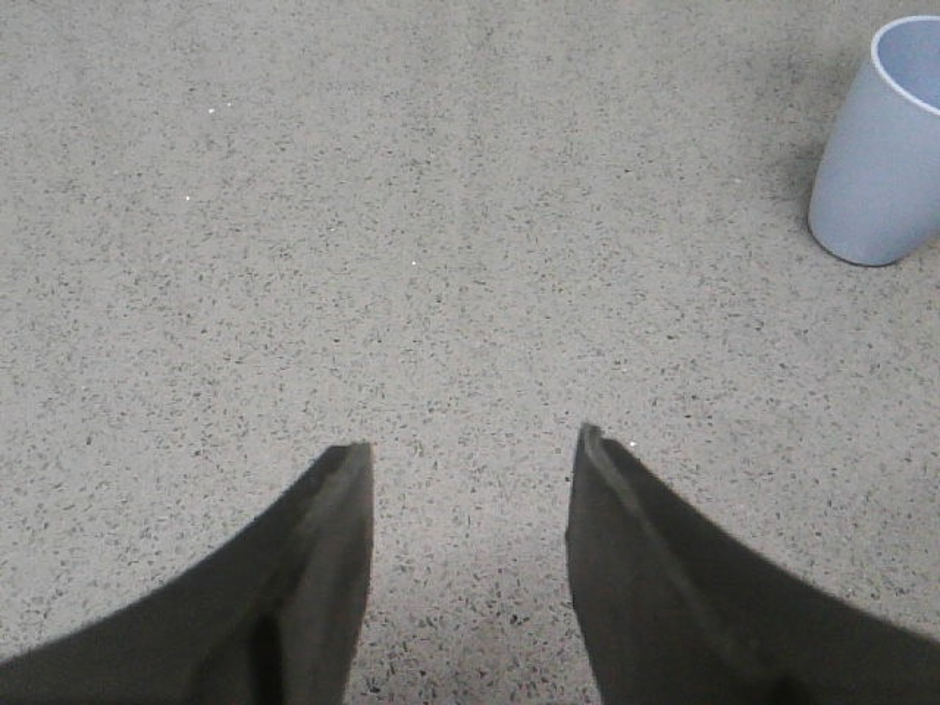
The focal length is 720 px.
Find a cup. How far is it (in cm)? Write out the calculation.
Pixel: (876, 190)
Edge pixels: (873, 38), (873, 265)
Span in the image = 265 - 38 = 227 px
True span: about 11.5 cm
Depth = focal length * true span / span in the image = 720 * 11.5 / 227 = 36.5 cm
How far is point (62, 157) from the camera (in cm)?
42.3
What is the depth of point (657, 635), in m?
0.082
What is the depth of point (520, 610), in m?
0.282
